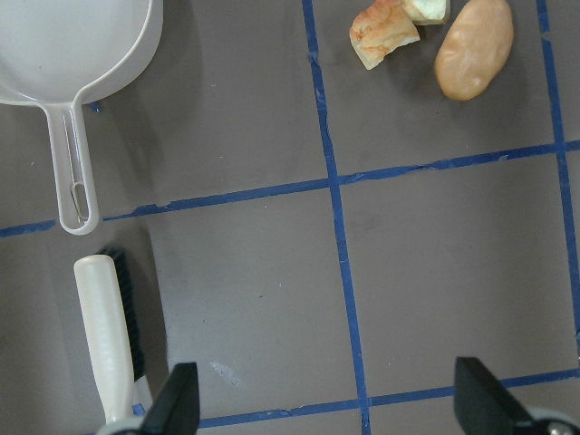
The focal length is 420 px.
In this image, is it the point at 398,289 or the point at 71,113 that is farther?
the point at 398,289

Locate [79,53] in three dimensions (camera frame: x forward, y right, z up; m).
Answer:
(0.437, -0.221, 0.174)

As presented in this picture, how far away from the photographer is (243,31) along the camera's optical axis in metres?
0.432

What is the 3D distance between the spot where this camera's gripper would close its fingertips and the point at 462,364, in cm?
5.0

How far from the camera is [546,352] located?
1.436 ft

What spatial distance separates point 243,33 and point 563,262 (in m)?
0.405

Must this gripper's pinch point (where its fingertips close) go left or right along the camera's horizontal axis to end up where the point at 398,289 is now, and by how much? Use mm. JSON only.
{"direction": "right", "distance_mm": 100}

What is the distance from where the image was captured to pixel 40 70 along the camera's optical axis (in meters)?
0.440

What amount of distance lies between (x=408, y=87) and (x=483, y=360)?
0.966ft

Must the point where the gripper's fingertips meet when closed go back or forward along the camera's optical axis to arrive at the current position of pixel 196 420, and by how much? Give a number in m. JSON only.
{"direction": "back", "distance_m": 0.019}

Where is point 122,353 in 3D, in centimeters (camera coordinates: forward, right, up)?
(40.1, -16.0, -12.8)

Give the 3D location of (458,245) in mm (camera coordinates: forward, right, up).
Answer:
(436, 173, -27)

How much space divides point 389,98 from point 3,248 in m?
0.438

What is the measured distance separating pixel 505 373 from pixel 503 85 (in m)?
0.299

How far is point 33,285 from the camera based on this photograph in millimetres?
449

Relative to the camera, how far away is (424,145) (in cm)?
43.2

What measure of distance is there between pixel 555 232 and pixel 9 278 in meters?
0.577

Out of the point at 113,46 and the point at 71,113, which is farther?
the point at 113,46

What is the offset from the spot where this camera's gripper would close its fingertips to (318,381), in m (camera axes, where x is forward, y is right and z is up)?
(0.285, 0.017, -0.115)

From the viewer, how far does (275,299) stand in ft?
1.452

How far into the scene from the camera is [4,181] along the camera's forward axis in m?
0.448

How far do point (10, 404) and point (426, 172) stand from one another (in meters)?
0.507

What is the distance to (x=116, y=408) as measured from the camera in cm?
39.8

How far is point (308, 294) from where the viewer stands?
0.442 metres
